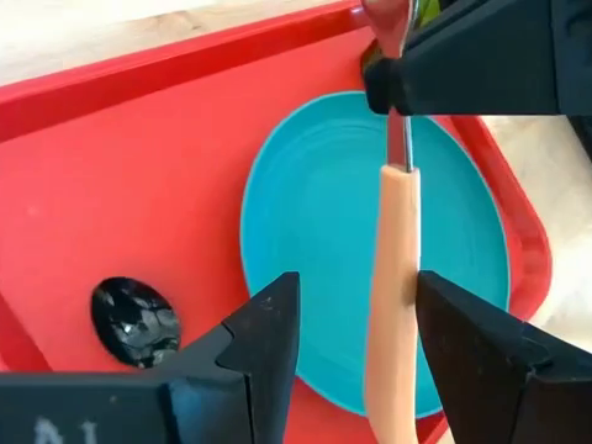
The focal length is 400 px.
1. which way would the orange-handled fork at (394, 284) have to go, left or right, to be in the middle of the frame horizontally?
(A) right
(B) left
B
2. Hey, how would you shift the orange-handled fork at (394, 284) so it ends up where the handle at (396, 248) is? Use the camera's left/right, up/down and forward/back.
0 mm to the right, then 10 mm up, then 2 mm back
